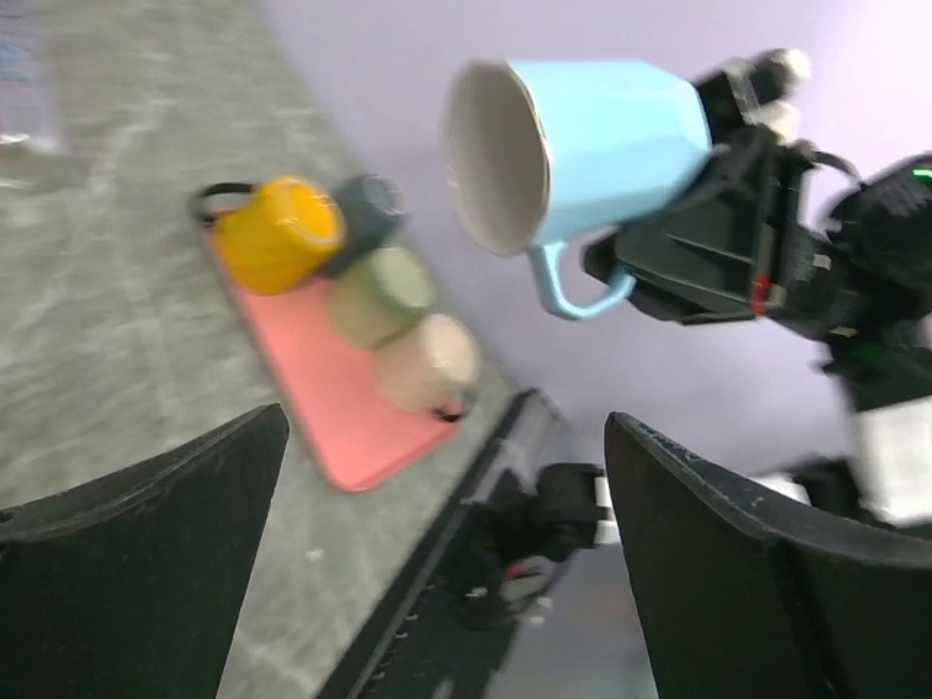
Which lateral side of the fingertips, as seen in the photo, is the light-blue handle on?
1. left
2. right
2.
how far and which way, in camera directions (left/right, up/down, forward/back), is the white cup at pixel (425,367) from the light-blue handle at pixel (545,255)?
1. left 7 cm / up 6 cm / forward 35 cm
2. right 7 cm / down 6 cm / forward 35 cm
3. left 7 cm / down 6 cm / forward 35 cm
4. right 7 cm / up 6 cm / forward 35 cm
3.
